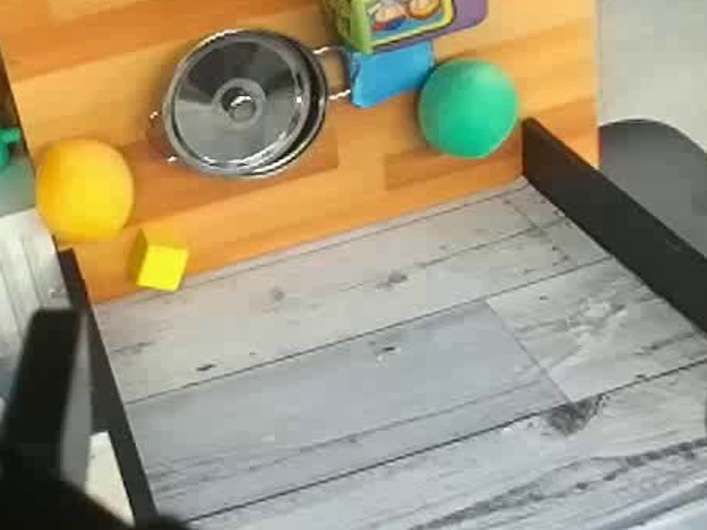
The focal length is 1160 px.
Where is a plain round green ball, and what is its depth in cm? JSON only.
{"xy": [469, 111], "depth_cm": 74.1}
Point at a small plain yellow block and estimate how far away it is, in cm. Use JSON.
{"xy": [160, 261], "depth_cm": 77.1}
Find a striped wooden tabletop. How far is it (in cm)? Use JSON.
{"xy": [98, 16], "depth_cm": 70.3}
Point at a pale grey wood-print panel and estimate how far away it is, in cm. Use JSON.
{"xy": [414, 418], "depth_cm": 65.5}
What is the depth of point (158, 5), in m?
0.71
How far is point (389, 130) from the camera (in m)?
0.78
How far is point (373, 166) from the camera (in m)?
0.79
